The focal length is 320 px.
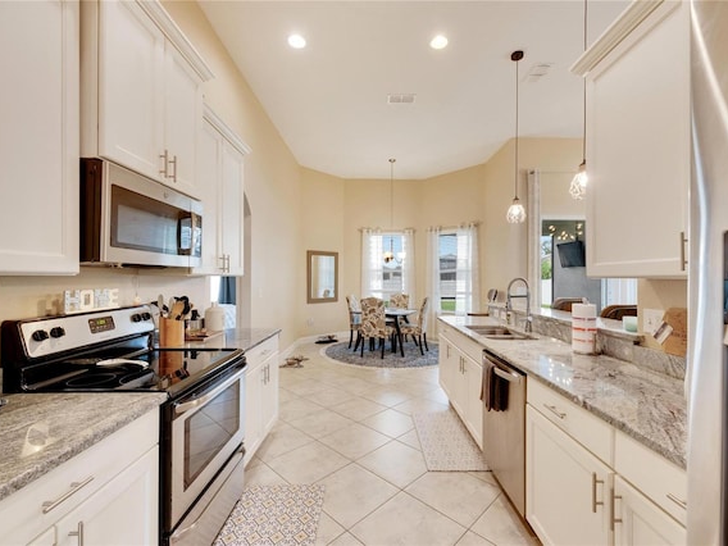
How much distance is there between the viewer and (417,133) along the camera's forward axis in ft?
17.0

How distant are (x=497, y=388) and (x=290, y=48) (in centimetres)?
362

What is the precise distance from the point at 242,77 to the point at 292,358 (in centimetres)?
400

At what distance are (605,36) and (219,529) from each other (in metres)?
3.16

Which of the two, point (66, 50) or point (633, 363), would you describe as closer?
point (66, 50)

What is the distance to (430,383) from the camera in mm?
4234

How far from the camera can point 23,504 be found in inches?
30.8

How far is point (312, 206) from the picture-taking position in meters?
6.91

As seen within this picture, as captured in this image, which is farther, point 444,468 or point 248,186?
point 248,186

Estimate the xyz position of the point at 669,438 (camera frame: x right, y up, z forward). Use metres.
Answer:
(0.91, -0.49, 0.92)

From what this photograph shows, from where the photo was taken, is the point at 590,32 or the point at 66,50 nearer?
the point at 66,50

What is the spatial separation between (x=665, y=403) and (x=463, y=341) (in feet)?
5.57

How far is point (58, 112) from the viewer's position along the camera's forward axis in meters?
1.24

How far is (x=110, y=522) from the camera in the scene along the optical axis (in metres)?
1.02

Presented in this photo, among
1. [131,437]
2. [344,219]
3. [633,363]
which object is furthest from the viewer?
[344,219]

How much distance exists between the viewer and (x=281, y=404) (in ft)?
11.6

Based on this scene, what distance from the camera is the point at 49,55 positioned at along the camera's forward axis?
3.96ft

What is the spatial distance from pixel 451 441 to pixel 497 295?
3377 millimetres

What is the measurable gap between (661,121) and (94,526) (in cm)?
242

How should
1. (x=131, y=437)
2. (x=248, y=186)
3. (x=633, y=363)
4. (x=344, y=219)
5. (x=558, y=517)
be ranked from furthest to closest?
(x=344, y=219) → (x=248, y=186) → (x=633, y=363) → (x=558, y=517) → (x=131, y=437)

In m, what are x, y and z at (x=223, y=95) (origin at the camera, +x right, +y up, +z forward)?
(-1.36, 1.73, 3.22)

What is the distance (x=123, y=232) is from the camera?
4.89 feet

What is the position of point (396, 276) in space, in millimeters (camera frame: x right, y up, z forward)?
(783, -74, 7479)
